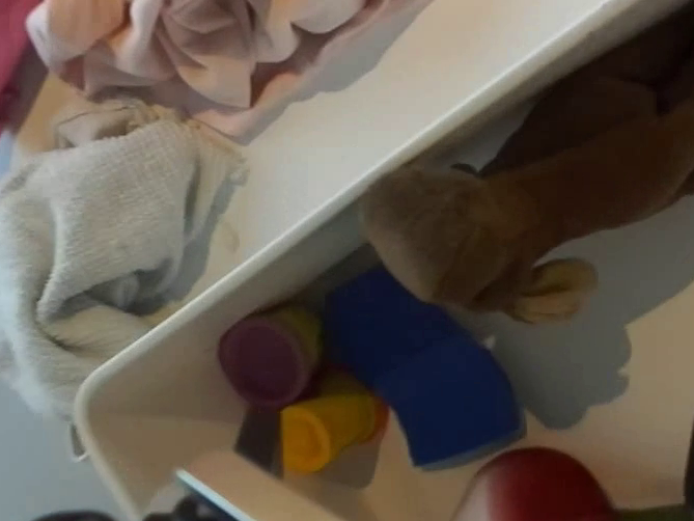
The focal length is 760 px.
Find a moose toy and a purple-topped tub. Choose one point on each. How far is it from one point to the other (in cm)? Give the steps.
Moose toy: at (602, 156), depth: about 25.7 cm
Purple-topped tub: at (267, 361), depth: about 40.3 cm
Gap in the image plane: about 14.9 cm
Depth gap = 40.3 - 25.7 = 14.6 cm
Total distance = sqrt(gap in the image plane^2 + depth gap^2) = sqrt(14.9^2 + 14.6^2) = 20.9 cm
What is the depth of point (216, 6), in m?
0.385
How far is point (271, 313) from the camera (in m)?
0.400
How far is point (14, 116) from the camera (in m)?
0.498
